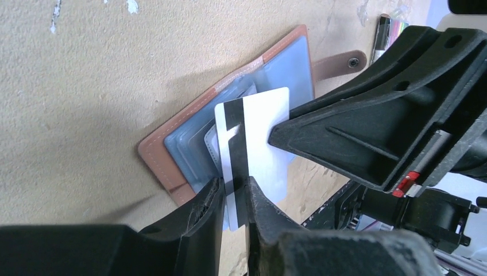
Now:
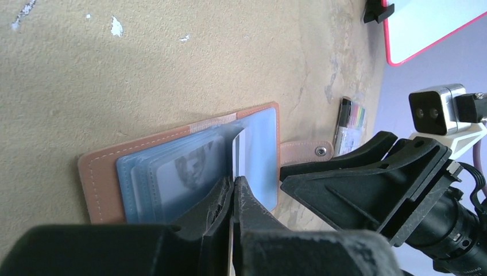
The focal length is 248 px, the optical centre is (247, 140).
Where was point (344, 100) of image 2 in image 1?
[381, 19]
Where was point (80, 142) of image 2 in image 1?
[127, 117]
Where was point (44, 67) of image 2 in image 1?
[84, 60]
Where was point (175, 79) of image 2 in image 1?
[195, 41]
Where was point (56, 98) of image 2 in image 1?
[100, 84]
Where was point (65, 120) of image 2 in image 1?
[111, 101]
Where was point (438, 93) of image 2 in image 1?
out of view
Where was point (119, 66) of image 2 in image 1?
[143, 42]
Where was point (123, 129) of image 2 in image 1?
[158, 99]
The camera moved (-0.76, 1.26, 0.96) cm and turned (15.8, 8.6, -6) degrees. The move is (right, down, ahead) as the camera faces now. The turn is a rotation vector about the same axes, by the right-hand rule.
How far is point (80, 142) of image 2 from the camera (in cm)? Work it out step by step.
Same point in image 1: (127, 117)
Lens distortion: small
With the camera's turn undone = (127, 117) rotated by (-15.8, -8.6, 6) degrees = (76, 171)
Disparity in y = 171 - 142 = 29 px
Pixels from centre = 171 - 140 = 31 px
Depth = (focal length × move down - pixels from centre × move ahead) / disparity = (248 × 1.26 - 31 × 0.96) / 29 = (312.48 - 29.76) / 29 = 282.72 / 29 = 9.7 cm
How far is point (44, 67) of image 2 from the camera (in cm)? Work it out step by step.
Same point in image 1: (84, 60)
Lens distortion: small
With the camera's turn undone = (84, 60) rotated by (-15.8, -8.6, 6) degrees = (44, 107)
Disparity in y = 107 - 67 = 40 px
Pixels from centre = 107 - 140 = -33 px
Depth = (focal length × move down - pixels from centre × move ahead) / disparity = (248 × 1.26 - (-33) × 0.96) / 40 = (312.48 - (-31.68)) / 40 = 344.16 / 40 = 8.6 cm
